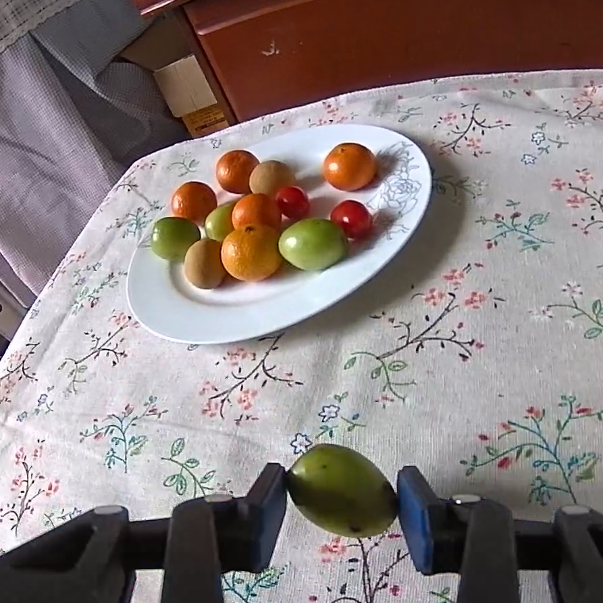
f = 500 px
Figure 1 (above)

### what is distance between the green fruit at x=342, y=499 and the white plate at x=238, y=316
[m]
0.150

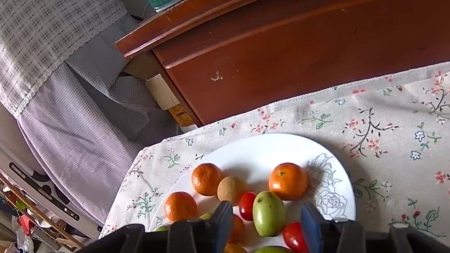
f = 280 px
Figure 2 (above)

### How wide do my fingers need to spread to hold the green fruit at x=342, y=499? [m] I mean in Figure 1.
0.033

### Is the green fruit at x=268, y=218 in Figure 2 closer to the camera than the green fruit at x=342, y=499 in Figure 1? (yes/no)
no

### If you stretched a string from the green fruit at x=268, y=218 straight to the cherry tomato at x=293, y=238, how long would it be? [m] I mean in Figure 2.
0.030

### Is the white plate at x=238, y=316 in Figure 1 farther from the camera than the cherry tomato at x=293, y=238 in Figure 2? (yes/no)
yes

